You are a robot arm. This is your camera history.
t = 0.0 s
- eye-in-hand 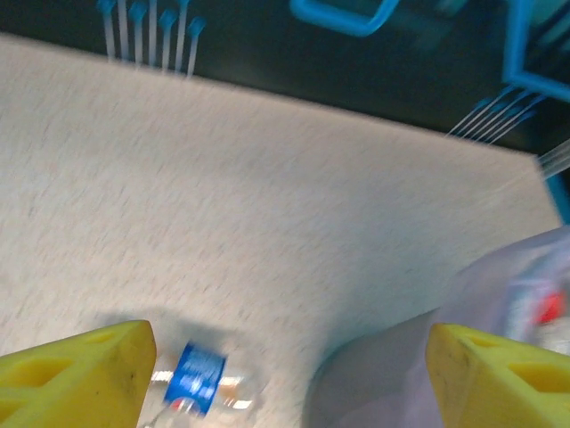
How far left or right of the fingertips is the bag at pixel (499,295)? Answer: 11.3 centimetres to the right
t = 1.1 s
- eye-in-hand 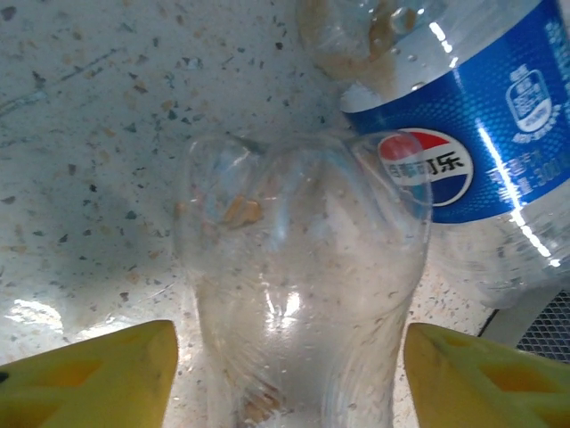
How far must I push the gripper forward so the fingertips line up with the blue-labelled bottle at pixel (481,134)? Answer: approximately 1.6 centimetres
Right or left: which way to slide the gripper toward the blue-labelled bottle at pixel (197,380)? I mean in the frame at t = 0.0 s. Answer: left
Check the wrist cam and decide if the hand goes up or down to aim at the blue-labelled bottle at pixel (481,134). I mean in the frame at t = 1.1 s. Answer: up
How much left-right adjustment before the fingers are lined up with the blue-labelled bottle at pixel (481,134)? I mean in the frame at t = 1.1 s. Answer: 4.6 centimetres to the right
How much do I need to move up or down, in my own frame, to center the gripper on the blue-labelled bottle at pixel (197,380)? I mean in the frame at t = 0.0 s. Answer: 19.8 centimetres down
